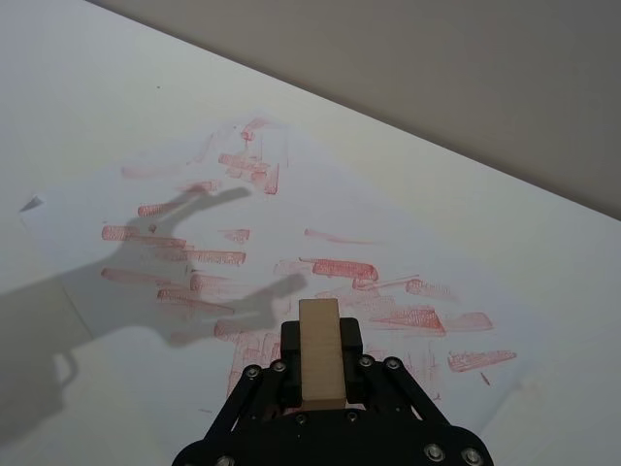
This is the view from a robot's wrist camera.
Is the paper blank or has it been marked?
It has been marked with many red smears.
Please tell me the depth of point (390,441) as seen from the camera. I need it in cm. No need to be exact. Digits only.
10
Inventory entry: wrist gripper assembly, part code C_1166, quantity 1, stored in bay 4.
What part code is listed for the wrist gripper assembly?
C_1166
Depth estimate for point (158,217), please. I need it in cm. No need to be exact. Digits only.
26
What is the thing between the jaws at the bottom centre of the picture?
A light wooden block
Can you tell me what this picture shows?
A black robotic gripper holds a small wooden block above white paper covered in red smears on a white surface.
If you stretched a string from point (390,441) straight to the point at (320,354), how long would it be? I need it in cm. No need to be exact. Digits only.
5
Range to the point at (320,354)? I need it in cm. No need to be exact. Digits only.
15
